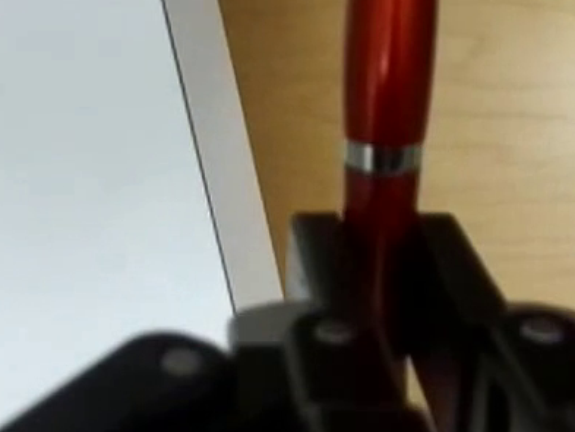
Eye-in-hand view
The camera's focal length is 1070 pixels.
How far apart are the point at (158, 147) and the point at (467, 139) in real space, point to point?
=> Around 172 mm, point to point.
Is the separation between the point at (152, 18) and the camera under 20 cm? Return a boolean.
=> False
